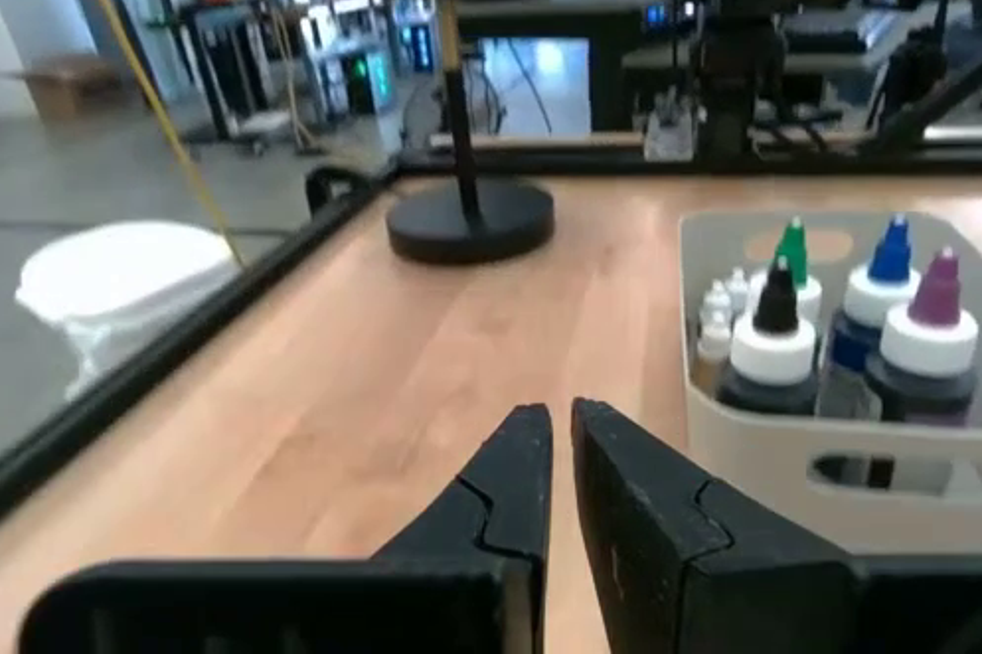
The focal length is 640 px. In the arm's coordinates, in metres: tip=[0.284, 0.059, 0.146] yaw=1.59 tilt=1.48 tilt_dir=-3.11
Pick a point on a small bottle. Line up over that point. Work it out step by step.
Small bottle: pixel (882, 281)
Going straight down, the gripper lands: below the picture
Error right in the picture: about 0.138 m
Error up in the picture: about 0.140 m
Picture right, in the arm's axes = (cos(yaw), sin(yaw)) = (cos(1.59), sin(1.59)) = (-0.019, 1.000)
Picture up, in the arm's axes = (-sin(yaw), cos(yaw)) = (-1.000, -0.019)
Move = error right * picture right + error up * picture up = 0.138 * (-0.019, 1.000) + 0.140 * (-1.000, -0.019) = (-0.143, 0.135) m
Target = tip + move = (0.284, 0.059) + (-0.143, 0.135) = (0.141, 0.194) m
Length of the move = sqrt((-0.143)^2 + 0.135^2) = 0.197 m
Already lined up (within 0.02 m)? 0.197 >= 0.02, so no
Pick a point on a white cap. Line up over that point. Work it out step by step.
White cap: pixel (773, 358)
Going straight down, the gripper lands: below the picture
Error right in the picture: about 0.081 m
Error up in the picture: about 0.099 m
Picture right, in the arm's axes = (cos(yaw), sin(yaw)) = (cos(1.59), sin(1.59)) = (-0.019, 1.000)
Picture up, in the arm's axes = (-sin(yaw), cos(yaw)) = (-1.000, -0.019)
Move = error right * picture right + error up * picture up = 0.081 * (-0.019, 1.000) + 0.099 * (-1.000, -0.019) = (-0.101, 0.079) m
Target = tip + move = (0.284, 0.059) + (-0.101, 0.079) = (0.183, 0.138) m
Length of the move = sqrt((-0.101)^2 + 0.079^2) = 0.128 m
Already lined up (within 0.02 m)? 0.128 >= 0.02, so no
